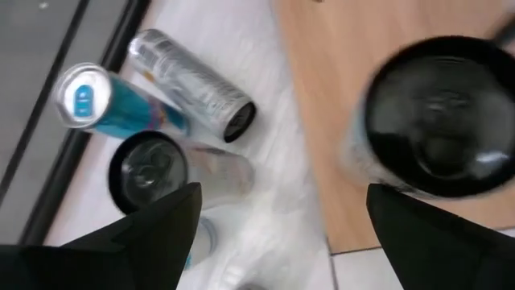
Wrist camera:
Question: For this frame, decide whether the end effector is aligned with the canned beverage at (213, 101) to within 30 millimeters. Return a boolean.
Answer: False

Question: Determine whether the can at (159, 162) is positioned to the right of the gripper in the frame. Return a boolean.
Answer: False

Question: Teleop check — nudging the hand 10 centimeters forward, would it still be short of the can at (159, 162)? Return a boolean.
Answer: False

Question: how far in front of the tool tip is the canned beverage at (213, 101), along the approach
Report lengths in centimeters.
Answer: About 16.2 centimeters.

